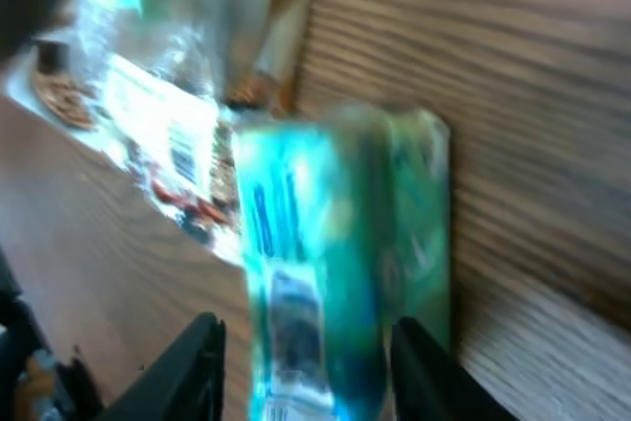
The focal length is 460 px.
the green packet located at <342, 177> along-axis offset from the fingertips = 0.8cm
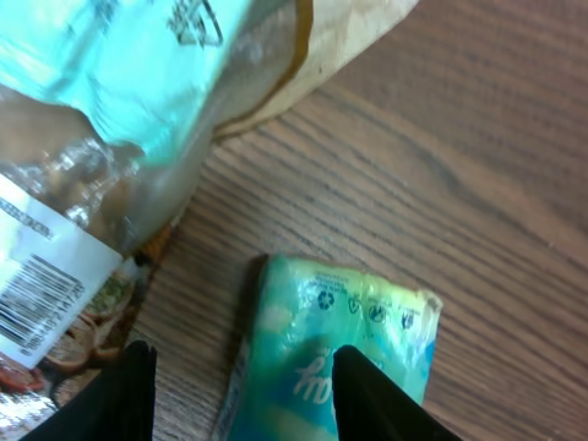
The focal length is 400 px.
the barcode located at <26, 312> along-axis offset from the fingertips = 0.6cm
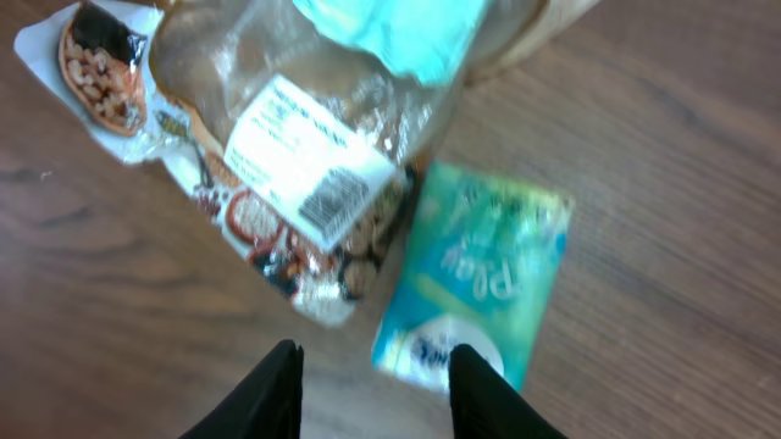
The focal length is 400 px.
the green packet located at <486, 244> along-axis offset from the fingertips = 4.1cm
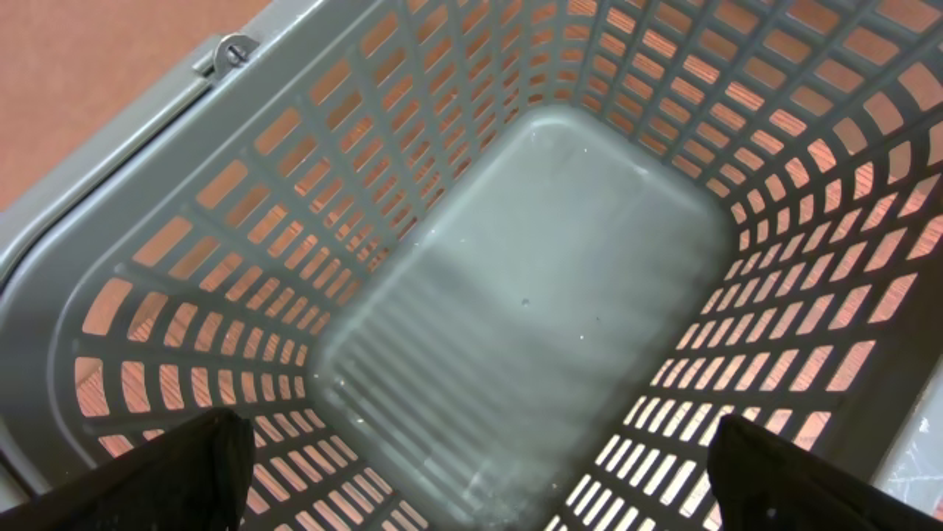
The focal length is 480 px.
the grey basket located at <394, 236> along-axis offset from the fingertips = 25.4cm
